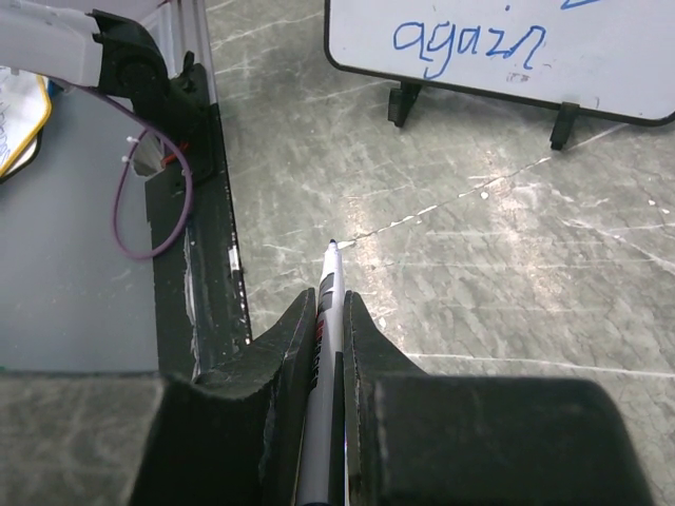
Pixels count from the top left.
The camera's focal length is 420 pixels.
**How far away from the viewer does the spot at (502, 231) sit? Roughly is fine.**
35 centimetres

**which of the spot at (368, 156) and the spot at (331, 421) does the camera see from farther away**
The spot at (368, 156)

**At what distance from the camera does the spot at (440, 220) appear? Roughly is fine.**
37 centimetres

